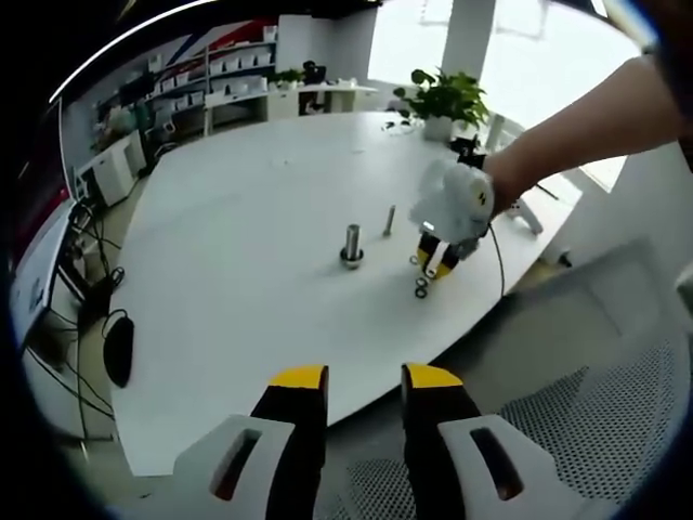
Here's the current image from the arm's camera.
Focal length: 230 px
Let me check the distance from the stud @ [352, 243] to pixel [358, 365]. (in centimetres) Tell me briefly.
Roughly 16.0 cm in a straight line.
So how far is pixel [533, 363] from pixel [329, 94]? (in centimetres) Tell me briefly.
That's roughly 391.5 cm.
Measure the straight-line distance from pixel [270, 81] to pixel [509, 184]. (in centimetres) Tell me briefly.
362.1 cm
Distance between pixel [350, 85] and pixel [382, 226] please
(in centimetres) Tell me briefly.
Close to 355.2 cm.
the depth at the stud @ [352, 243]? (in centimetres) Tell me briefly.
About 31.2 cm from the camera.
